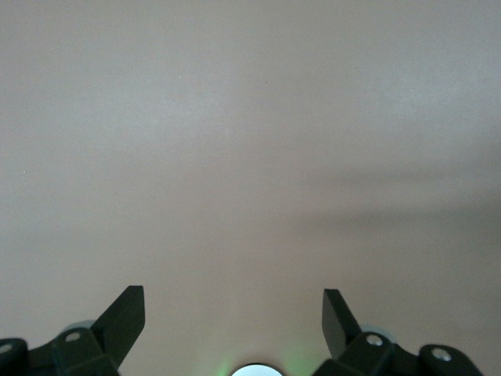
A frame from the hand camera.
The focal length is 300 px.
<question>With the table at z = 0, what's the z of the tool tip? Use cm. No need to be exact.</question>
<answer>The tips are 46 cm up.</answer>
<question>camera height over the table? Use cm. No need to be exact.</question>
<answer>It's 61 cm up.</answer>
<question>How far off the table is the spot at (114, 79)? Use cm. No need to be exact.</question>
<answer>Its height is 0 cm.</answer>
